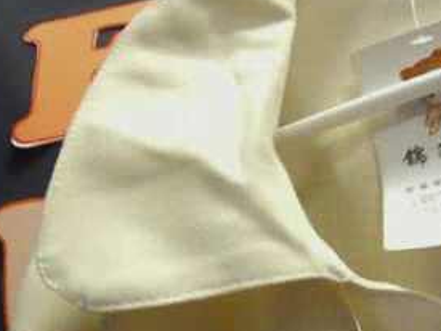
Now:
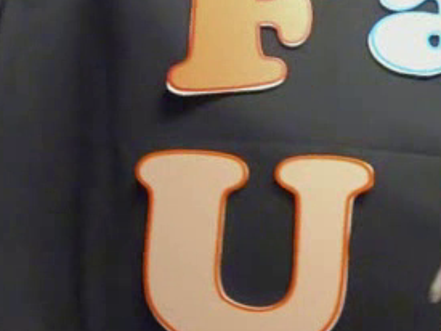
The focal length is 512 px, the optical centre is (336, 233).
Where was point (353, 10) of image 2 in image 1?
hidden
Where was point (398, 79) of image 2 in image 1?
hidden
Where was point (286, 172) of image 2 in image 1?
hidden
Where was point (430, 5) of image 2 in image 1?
hidden
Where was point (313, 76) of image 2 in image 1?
hidden
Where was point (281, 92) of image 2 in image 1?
hidden
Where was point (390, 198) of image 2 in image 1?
hidden
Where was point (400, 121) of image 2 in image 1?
hidden
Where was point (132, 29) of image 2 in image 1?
out of view
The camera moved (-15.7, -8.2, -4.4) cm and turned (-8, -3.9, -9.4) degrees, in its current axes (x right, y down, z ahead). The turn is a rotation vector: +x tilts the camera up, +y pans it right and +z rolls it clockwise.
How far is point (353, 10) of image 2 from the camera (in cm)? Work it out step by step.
Match in image 1: hidden, so can't triangulate
Depth by eye ≈ 76.9 cm
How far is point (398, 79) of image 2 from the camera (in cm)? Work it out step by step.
Match in image 1: hidden, so can't triangulate
Depth by eye ≈ 74.3 cm
